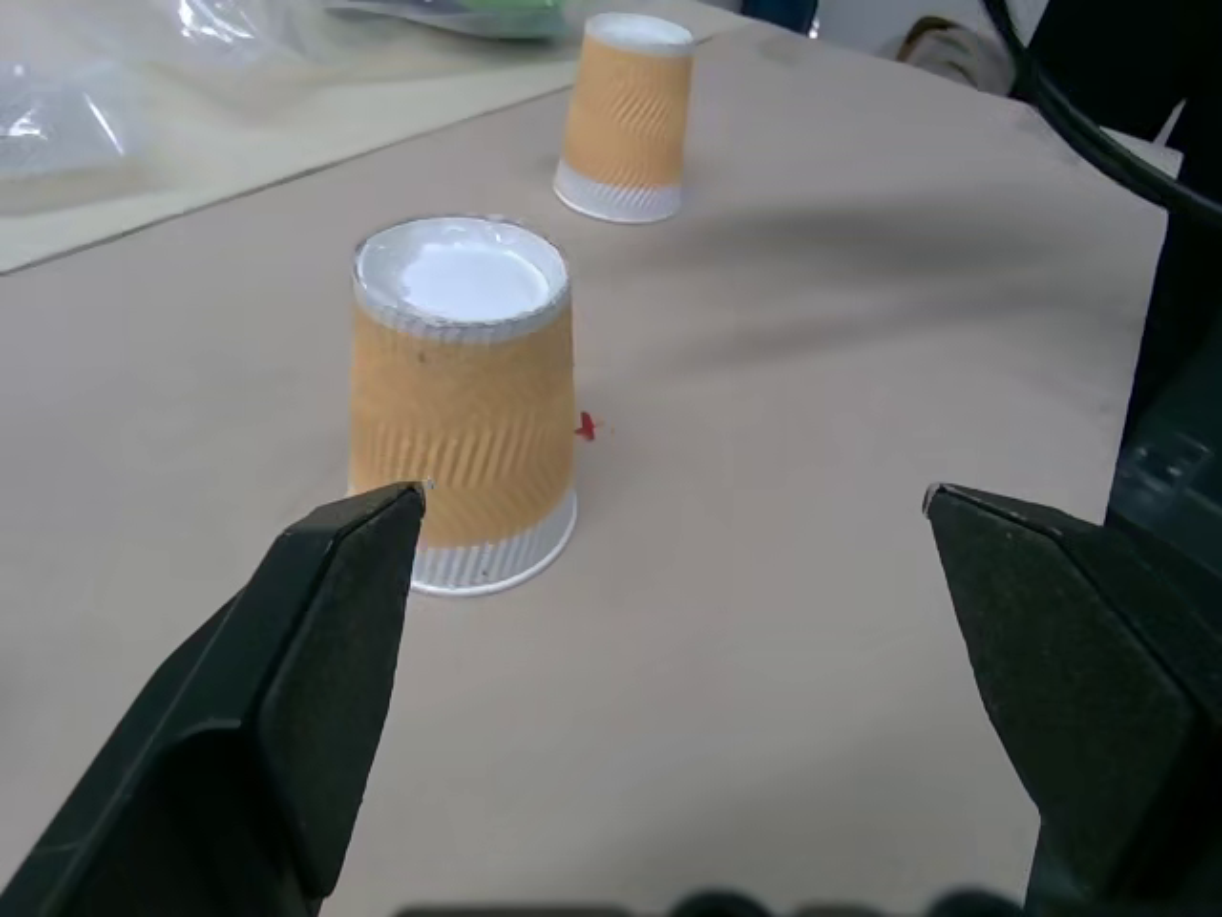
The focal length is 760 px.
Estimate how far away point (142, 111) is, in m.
0.38
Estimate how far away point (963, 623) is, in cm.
9.5
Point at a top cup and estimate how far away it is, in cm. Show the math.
Location: (621, 163)
Opposite edges: (571, 106), (684, 129)
Span in the image = √((684 − 571)² + (129 − 106)²) = 115 px
Actual span ≈ 5.6 cm
Distance = focal length × actual span ÷ span in the image = 760 × 5.6 ÷ 115 = 37.0 cm
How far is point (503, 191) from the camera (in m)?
0.39
